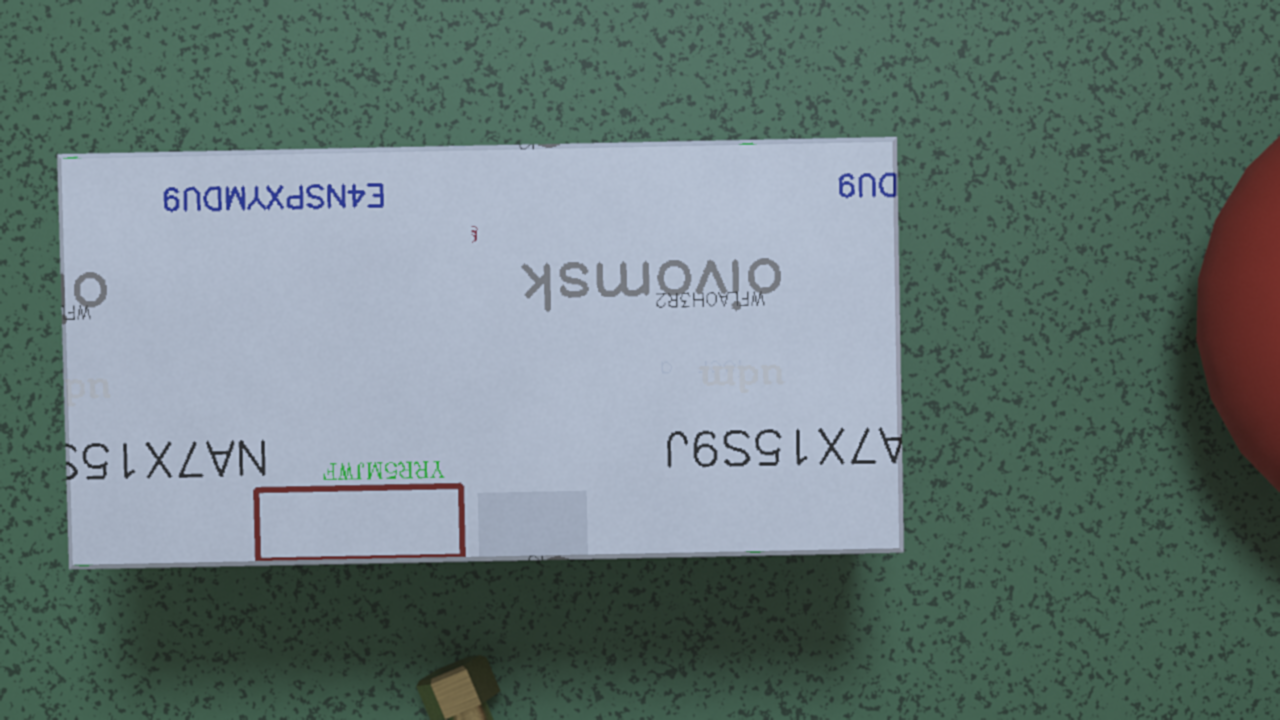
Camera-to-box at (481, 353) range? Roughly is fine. 39 cm
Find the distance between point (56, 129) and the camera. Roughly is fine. 47 cm
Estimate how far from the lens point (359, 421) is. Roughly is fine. 39 cm
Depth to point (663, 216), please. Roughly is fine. 39 cm
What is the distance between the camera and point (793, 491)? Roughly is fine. 39 cm
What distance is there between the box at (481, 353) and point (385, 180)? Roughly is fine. 3 cm
